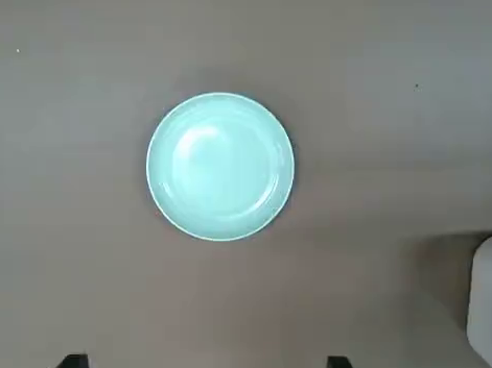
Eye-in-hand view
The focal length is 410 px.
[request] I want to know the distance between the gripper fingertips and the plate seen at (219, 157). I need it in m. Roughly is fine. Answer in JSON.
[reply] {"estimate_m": 0.43}
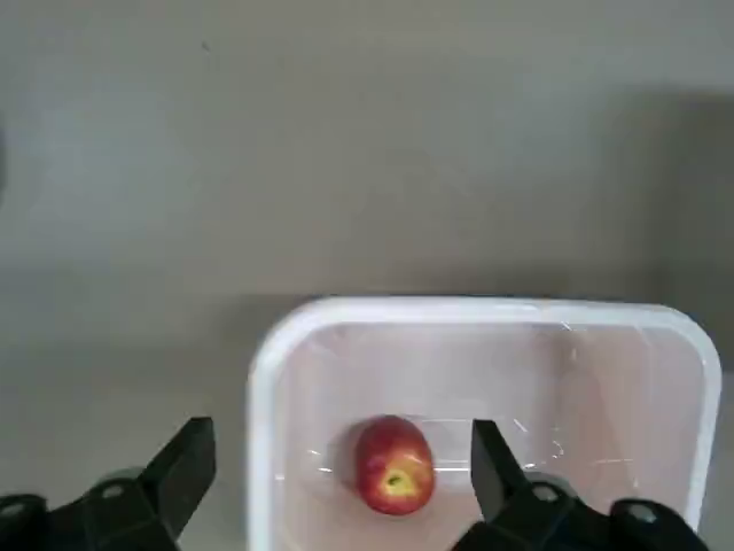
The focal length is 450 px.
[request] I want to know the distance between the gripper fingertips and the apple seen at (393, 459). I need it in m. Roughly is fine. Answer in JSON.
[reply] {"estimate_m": 0.24}
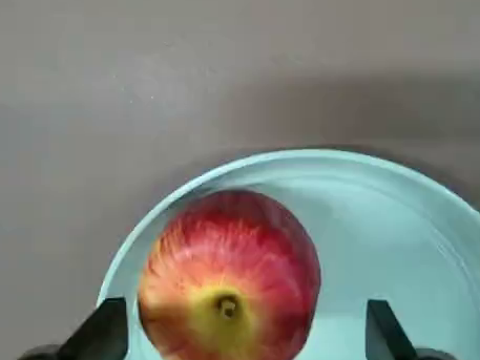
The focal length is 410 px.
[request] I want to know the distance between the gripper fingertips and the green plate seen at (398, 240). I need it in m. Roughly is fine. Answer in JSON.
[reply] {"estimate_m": 0.07}
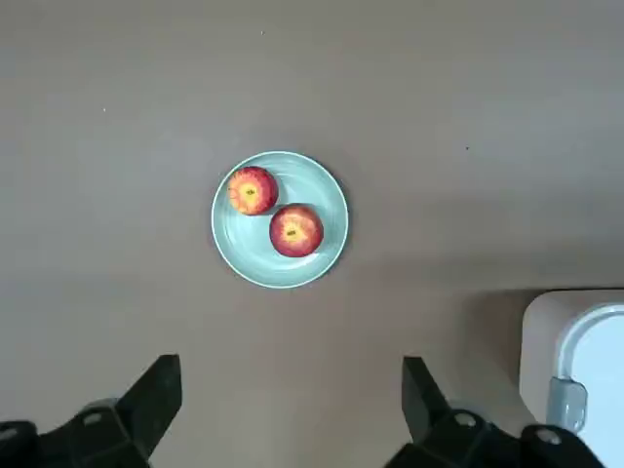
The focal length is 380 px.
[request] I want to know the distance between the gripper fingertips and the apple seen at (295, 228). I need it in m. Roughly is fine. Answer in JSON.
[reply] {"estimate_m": 0.36}
